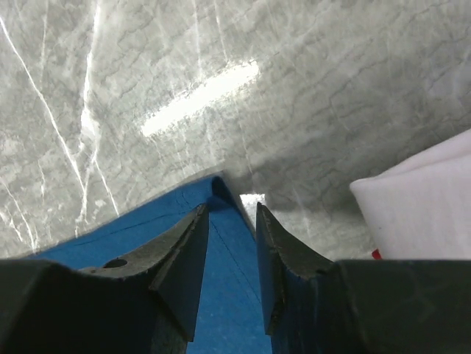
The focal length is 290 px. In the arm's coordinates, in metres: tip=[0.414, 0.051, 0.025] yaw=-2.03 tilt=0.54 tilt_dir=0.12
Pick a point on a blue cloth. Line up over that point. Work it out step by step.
Blue cloth: pixel (229, 324)
Going straight down, the gripper lands at: (238, 200)
Gap right in the image: about -0.008 m
Gap up in the image: about -0.100 m
Image right, in the arm's axes = (cos(yaw), sin(yaw)) = (cos(-2.03), sin(-2.03)) = (-0.443, -0.896)
Image up, in the arm's axes = (-sin(yaw), cos(yaw)) = (0.896, -0.443)
Move = gap right * image right + gap up * image up = -0.008 * (-0.443, -0.896) + (-0.100) * (0.896, -0.443) = (-0.086, 0.051) m
New position = tip + move = (0.414, 0.051) + (-0.086, 0.051) = (0.328, 0.102) m
Length of the move = sqrt((-0.086)^2 + 0.051^2) = 0.100 m
Lined up already (within 0.02 m)? 0.100 >= 0.02, so no
